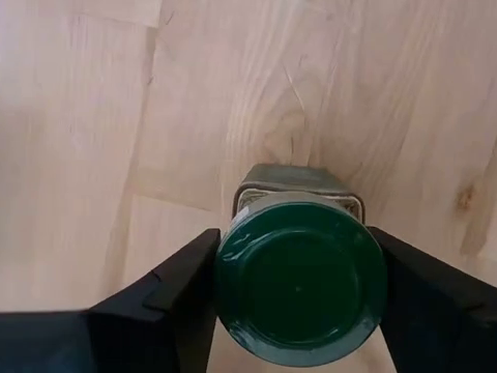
Query: How far am I from the green-lidded jar located at (x=301, y=265), measured at the fingertips?
Result: approx. 30 mm
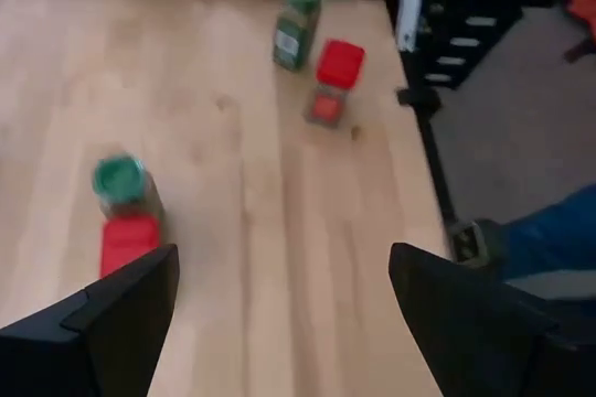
Query: How far am I from the green-lidded jar located at (x=297, y=21), measured at the fingertips?
Result: approx. 398 mm
